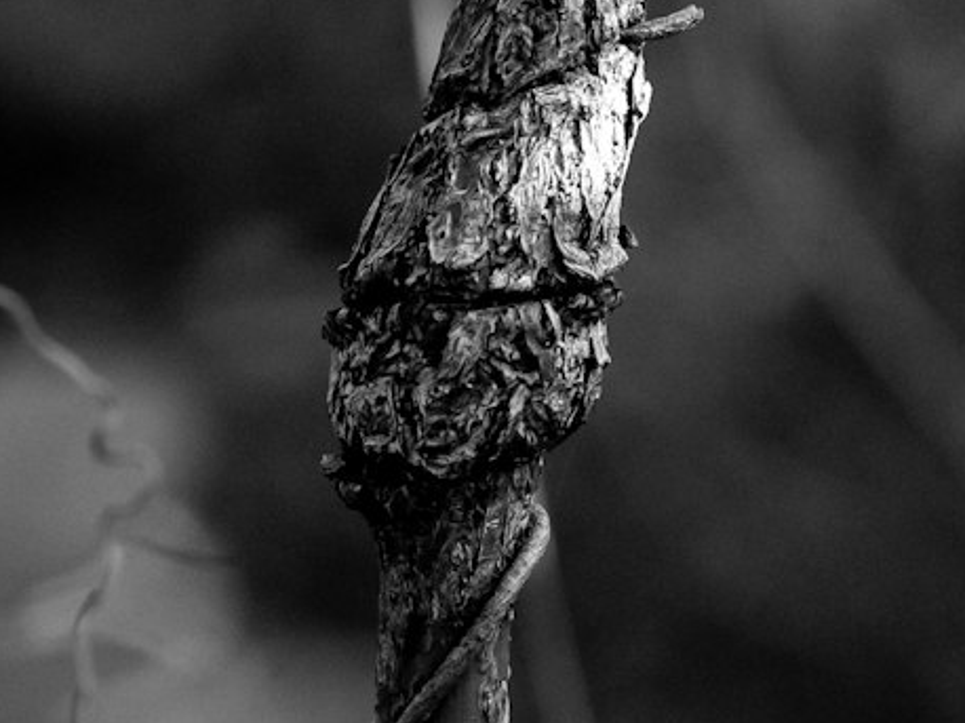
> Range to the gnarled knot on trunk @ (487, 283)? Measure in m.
Around 0.586 m.
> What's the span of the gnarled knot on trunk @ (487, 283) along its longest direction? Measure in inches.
I'd say 3.2 in.
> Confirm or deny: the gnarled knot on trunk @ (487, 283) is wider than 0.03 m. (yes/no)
Yes.
